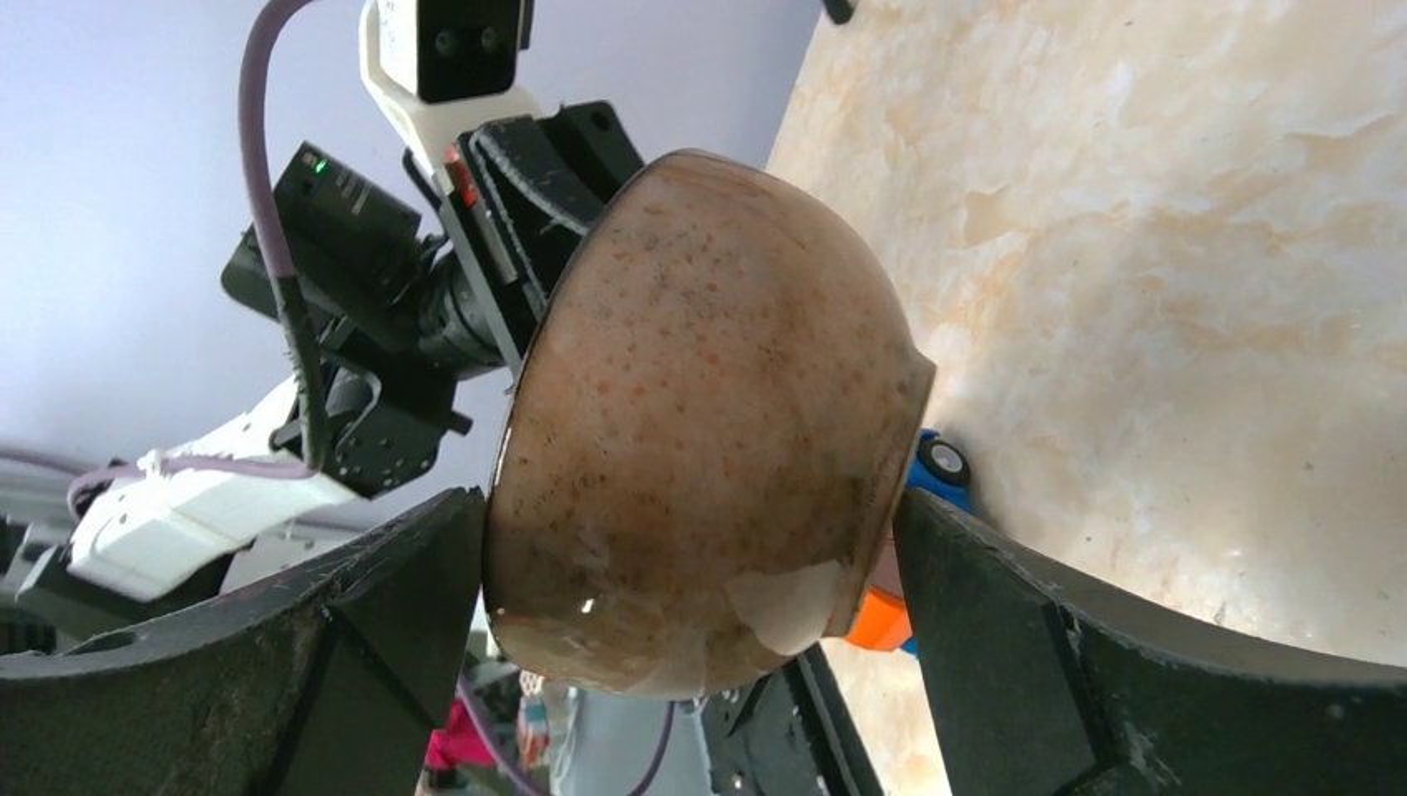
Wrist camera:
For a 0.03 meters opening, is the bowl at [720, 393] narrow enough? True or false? False
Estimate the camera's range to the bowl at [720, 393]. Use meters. 0.121 meters
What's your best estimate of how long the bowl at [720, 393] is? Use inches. 4.2 inches
